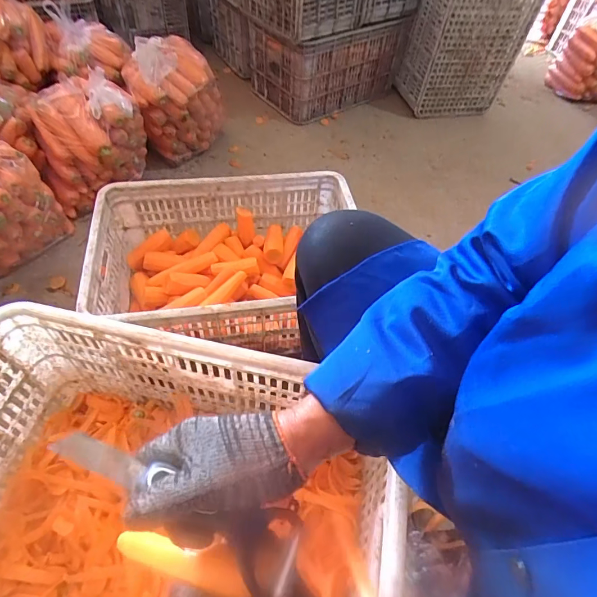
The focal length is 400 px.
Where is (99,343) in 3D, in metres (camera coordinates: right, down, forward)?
(-0.308, 0.070, 0.617)

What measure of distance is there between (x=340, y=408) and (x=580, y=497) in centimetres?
15.4

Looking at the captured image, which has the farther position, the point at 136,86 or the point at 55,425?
the point at 136,86

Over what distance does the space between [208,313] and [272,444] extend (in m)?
0.400

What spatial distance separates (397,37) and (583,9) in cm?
108.3

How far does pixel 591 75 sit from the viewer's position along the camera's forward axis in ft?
5.565

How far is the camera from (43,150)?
3.620 ft

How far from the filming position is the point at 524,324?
8.35 inches

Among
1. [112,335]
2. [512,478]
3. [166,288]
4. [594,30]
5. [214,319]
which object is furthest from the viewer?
[594,30]

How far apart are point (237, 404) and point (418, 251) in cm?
41.4

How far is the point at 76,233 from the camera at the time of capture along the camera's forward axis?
115.7cm

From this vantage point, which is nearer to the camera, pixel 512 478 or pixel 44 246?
pixel 512 478

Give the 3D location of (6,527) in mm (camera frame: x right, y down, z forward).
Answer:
(-470, 369, 643)

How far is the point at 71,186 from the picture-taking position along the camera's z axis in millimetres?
1112

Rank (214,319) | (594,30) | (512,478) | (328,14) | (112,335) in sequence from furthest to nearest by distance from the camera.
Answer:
(594,30) > (328,14) > (214,319) > (112,335) > (512,478)

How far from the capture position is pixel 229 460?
0.917 ft

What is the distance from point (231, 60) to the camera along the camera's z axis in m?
2.015

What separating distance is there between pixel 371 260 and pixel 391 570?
0.319m

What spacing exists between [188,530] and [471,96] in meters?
1.836

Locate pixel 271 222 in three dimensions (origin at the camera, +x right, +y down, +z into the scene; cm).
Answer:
(-6.6, -18.7, 98.6)

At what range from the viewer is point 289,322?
0.754 meters

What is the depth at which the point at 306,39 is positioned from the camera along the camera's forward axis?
4.561ft

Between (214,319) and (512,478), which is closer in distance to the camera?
(512,478)
